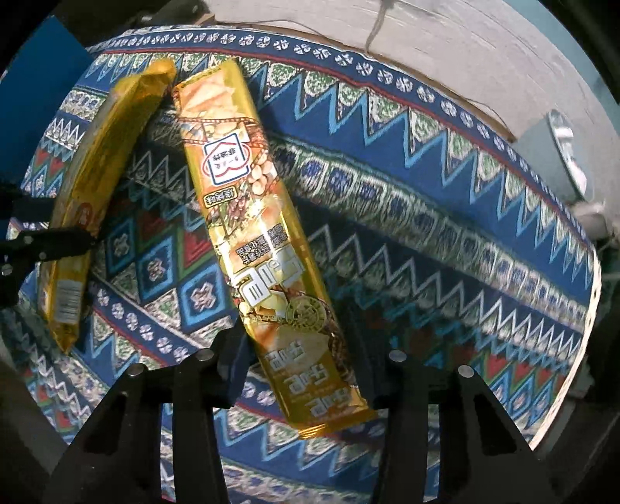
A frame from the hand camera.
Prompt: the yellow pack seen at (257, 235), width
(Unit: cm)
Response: 3.7 centimetres

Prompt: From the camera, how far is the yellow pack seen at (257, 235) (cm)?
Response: 9.7 centimetres

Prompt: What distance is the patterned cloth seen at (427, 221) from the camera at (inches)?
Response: 4.8 inches

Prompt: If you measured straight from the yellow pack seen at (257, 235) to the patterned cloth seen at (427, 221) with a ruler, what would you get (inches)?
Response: 3.7 inches

